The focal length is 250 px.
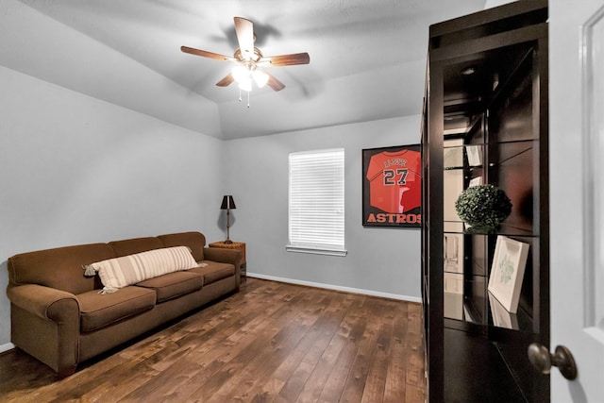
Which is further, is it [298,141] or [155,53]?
[298,141]

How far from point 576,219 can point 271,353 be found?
91.4 inches

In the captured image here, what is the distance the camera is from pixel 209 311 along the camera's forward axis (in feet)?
10.2

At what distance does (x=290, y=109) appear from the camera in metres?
3.76

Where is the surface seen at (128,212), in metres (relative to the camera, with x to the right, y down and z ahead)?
(-2.27, 0.15, 3.31)

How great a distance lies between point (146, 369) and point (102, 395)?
310 millimetres

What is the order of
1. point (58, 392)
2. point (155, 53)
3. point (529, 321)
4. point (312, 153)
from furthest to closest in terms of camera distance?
point (312, 153), point (155, 53), point (58, 392), point (529, 321)

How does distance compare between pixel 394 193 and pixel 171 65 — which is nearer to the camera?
pixel 171 65

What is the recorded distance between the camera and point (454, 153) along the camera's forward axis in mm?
1354

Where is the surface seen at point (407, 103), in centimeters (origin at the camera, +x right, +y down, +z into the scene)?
(135, -126, 325)

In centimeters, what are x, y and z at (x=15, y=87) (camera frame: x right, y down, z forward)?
(-267, -107, 236)

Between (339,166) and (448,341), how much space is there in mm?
2880

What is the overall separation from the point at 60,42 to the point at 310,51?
2301 mm

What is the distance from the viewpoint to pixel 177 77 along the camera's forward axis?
3145 millimetres

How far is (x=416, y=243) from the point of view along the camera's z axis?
3.40 meters

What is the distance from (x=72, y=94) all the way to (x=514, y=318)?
417cm

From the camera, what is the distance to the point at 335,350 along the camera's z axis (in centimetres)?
230

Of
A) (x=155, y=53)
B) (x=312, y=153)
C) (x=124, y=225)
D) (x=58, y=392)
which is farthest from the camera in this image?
(x=312, y=153)

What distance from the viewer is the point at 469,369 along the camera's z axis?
139cm

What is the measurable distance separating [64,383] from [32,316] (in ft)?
2.12

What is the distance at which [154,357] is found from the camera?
86.2 inches

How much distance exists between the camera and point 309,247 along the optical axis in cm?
412

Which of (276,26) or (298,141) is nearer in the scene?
(276,26)
